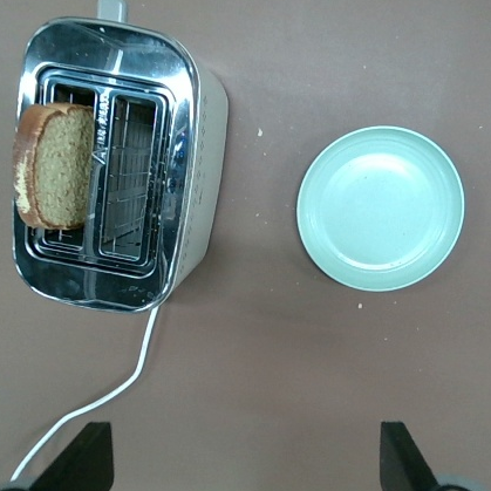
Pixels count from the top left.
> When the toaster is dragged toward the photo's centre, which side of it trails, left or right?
left
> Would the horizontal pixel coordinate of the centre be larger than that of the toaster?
yes
